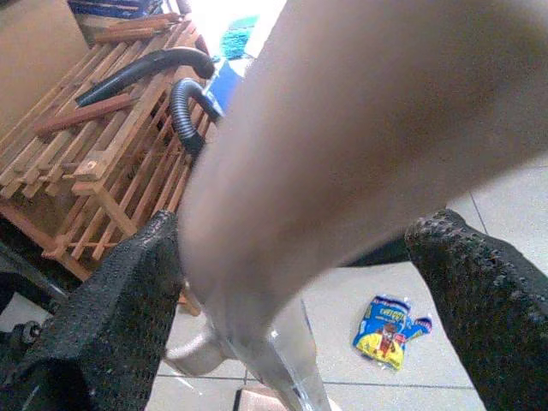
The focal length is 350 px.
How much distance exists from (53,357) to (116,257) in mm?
23

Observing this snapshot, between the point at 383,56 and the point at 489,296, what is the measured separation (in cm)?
4.9

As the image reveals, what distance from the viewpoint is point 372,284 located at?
2.526 feet

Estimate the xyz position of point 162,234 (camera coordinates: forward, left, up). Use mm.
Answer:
(83, 27, -7)

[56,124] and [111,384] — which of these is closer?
[111,384]

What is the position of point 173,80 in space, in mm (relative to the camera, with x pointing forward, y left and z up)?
(709, 206, 254)

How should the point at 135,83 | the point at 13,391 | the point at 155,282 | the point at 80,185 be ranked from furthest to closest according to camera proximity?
the point at 135,83 > the point at 80,185 > the point at 155,282 > the point at 13,391

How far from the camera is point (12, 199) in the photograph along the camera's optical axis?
23.46 inches

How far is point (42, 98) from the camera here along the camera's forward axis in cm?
69.5

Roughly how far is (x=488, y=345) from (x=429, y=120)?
0.046 m

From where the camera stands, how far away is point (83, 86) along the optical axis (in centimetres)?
69.7

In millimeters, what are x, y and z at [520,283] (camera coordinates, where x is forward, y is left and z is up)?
(61, -44, -14)

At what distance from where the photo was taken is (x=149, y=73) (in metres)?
0.654

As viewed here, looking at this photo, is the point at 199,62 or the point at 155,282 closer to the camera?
the point at 155,282

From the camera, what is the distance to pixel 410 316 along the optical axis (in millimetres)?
706

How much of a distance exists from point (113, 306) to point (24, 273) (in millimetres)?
769

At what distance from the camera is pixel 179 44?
76.7 cm

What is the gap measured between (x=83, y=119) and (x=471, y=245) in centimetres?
64.1

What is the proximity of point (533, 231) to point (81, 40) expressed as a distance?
3.826ft

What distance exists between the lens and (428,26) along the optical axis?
0.056m

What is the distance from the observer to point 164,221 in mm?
87

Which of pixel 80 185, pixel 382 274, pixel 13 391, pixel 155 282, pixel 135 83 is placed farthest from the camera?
pixel 382 274

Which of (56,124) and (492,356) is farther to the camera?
(56,124)
